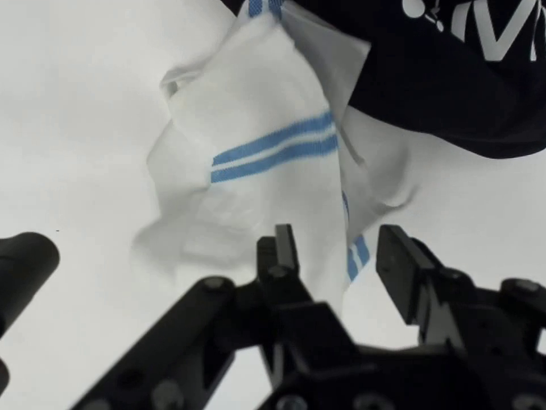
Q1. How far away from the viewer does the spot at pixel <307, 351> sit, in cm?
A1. 8.9 cm

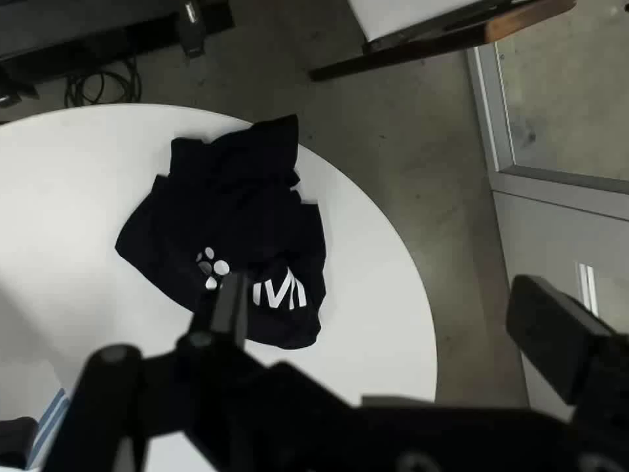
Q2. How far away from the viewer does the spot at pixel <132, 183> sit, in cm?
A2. 59.1 cm

